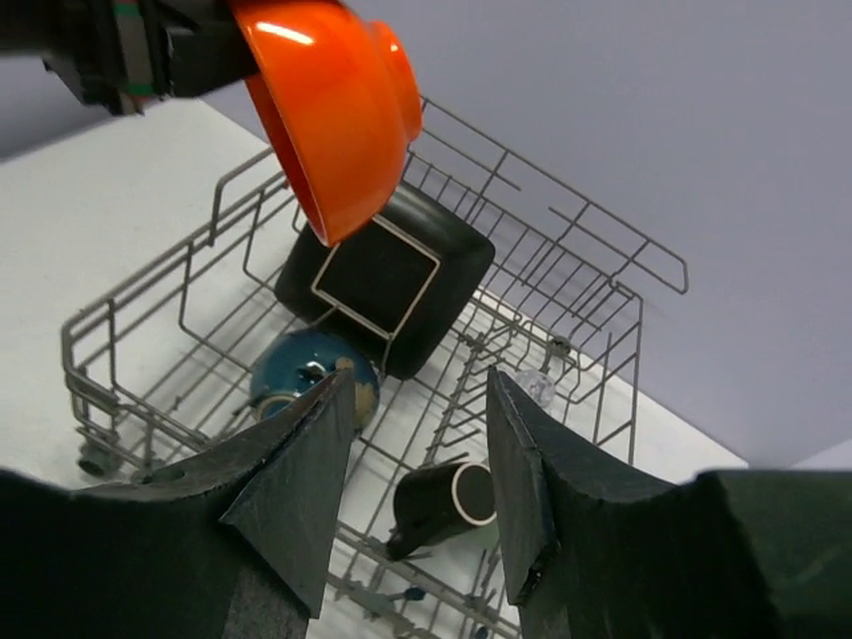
<question>How far is the blue round bowl in front of your fingers, counting only the direction they point (millimeters)?</question>
<answer>163</answer>
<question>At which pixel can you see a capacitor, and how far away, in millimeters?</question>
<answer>Capacitor not visible</answer>
